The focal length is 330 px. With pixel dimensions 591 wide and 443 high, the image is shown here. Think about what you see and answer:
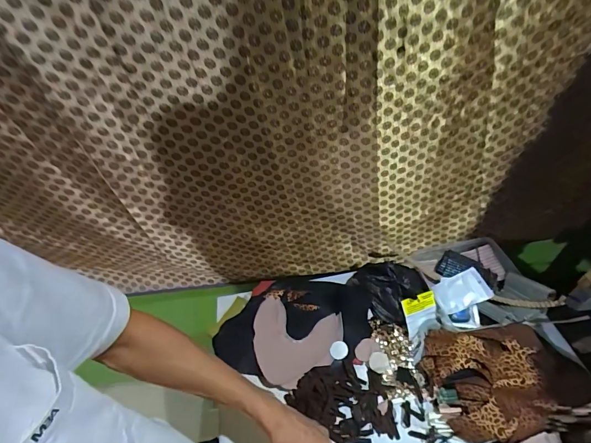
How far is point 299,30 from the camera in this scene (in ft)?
1.46

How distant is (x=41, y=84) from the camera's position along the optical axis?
0.46 m

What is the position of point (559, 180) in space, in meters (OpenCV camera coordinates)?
(0.560, -0.086, 0.711)

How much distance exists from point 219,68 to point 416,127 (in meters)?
0.33

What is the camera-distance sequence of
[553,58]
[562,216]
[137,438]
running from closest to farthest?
[137,438] → [553,58] → [562,216]

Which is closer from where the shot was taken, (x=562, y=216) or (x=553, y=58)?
(x=553, y=58)

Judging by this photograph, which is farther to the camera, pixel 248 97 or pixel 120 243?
pixel 120 243

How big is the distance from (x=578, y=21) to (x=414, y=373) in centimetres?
60.3

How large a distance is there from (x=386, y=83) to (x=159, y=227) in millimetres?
505

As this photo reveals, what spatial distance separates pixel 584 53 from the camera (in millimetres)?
493

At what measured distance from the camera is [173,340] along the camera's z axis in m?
0.42

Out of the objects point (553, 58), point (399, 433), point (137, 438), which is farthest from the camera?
point (399, 433)

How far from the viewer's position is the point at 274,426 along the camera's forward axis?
454mm

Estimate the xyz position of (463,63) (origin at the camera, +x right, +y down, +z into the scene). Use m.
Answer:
(0.244, -0.230, 0.486)

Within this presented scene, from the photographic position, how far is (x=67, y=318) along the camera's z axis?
288 millimetres

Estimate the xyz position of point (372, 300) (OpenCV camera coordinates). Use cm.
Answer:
(15.8, 16.1, 68.5)

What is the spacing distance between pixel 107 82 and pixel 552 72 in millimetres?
658

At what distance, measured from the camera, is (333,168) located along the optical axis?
24.13 inches

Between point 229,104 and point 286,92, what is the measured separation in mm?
90

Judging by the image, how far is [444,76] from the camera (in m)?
0.50

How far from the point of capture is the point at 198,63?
46.5 centimetres

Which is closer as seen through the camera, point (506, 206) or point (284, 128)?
point (284, 128)

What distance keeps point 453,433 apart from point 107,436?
553 millimetres
